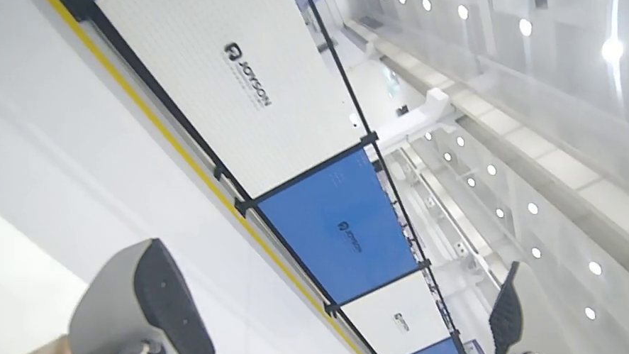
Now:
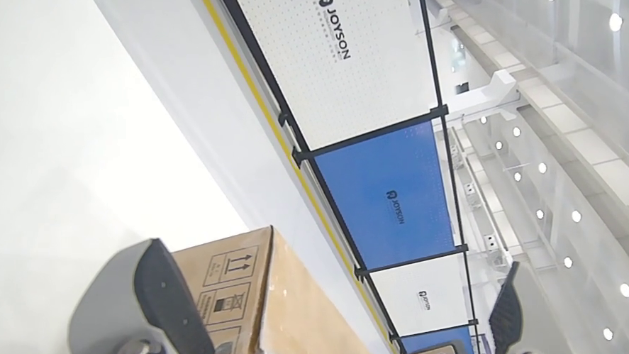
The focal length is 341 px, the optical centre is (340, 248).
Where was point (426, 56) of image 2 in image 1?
[345, 91]
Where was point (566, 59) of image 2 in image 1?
[489, 68]
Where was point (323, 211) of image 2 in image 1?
[279, 255]
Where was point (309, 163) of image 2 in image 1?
[255, 211]
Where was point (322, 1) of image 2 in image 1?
[231, 56]
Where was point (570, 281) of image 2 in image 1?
[544, 270]
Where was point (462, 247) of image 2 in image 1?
[425, 262]
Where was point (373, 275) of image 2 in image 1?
[344, 308]
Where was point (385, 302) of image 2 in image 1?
[363, 333]
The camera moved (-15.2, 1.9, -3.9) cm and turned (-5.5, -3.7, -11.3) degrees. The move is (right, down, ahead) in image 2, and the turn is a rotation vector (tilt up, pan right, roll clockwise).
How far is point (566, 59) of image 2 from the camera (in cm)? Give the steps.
Same point in image 1: (489, 68)
Lens distortion: too large to triangulate
Estimated depth ~ 598.9 cm
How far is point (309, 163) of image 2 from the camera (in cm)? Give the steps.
Same point in image 1: (255, 211)
Lens distortion: small
With the camera's turn undone = (255, 211) rotated by (5.5, 3.7, 11.3) degrees = (289, 164)
Shift in x = 289 - 309 = -20 px
Pixels from centre = 289 - 340 = -51 px
Depth = (focal length * move right - pixels from centre * move ahead) / shift = (341 * (-15.2) - (-51) * (-3.9)) / (-20) = (-5183.2 - 198.9) / (-20) = -5382.1 / (-20) = 269.1 cm
